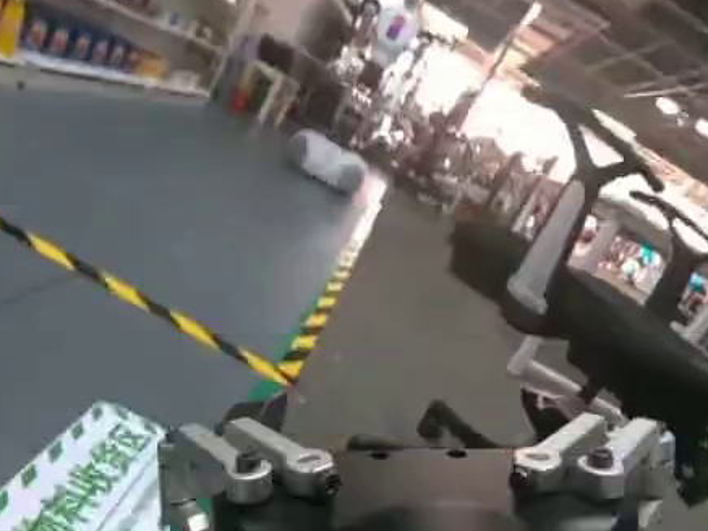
### Find the distance between the office chair @ (621, 340) and the spot at pixel (501, 292). (in meters) No need to be exact. Number only.
0.19

### Estimate how far the spot at pixel (258, 183) lies from the spot at pixel (10, 403) in the physical scene. (in meters) No need to be exact. Number only.
1.98

### How far from the camera would you say the office chair @ (621, 340) is? (in meters) No need to be exact. Number only.
0.75

### Can you estimate how far the spot at pixel (243, 342) is from the spot at pixel (507, 266)? (in meters) No need to be exact. Number only.
0.71

### Estimate the camera's range to the spot at pixel (243, 342). (in meters) No need to be exact. Number only.
1.28

